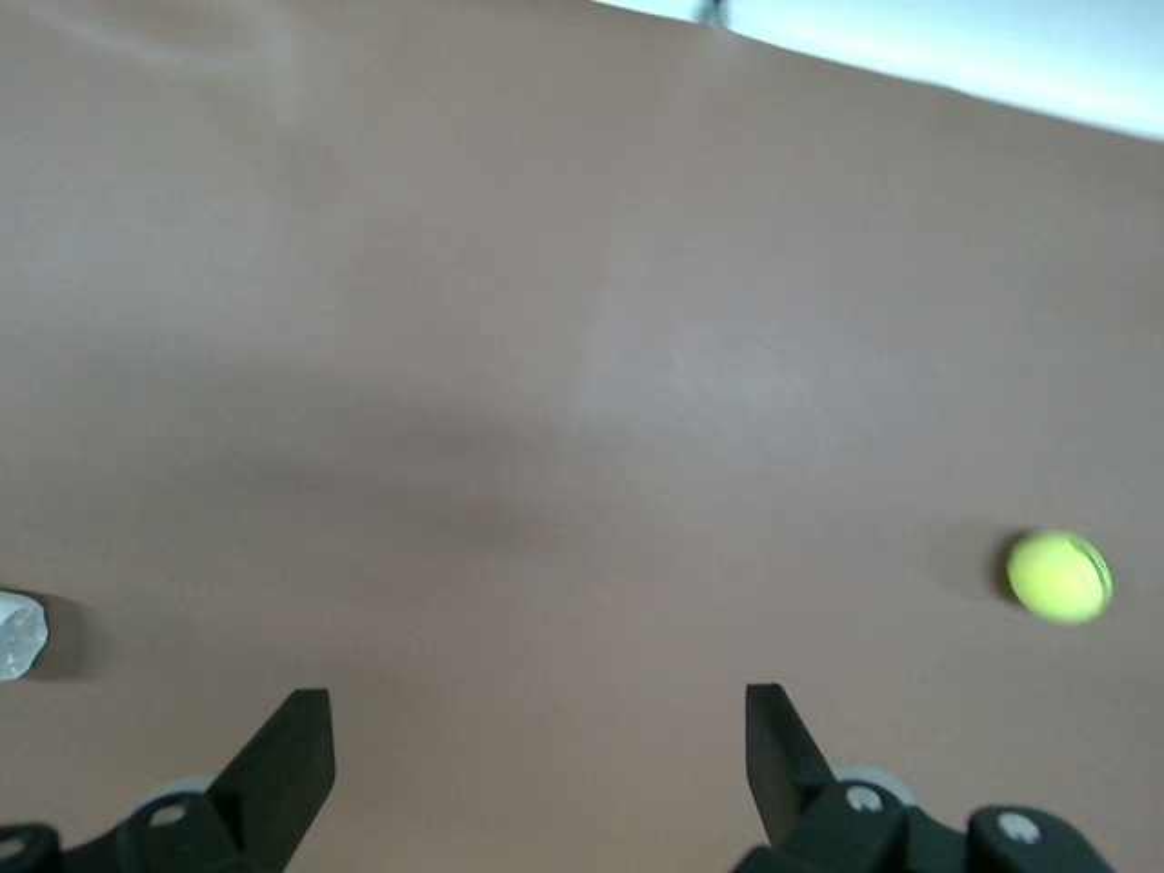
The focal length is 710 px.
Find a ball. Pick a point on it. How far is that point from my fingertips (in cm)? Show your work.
Where the fingertips would meet: at (540, 695), depth ≈ 16.4 cm
Ball: at (1061, 577), depth ≈ 52.9 cm
Forward = object depth - fingertip depth = 52.9 - 16.4 = 36.5 cm
Right of the fingertips ≈ 37.1 cm
Down from the fingertips ≈ 4.5 cm
Total distance = sqrt(forward^2 + right^2 + down^2) = sqrt(36.5^2 + 37.1^2 + 4.5^2) = 52.2 cm
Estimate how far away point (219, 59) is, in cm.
56.9
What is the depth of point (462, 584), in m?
0.598
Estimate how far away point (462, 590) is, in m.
0.599
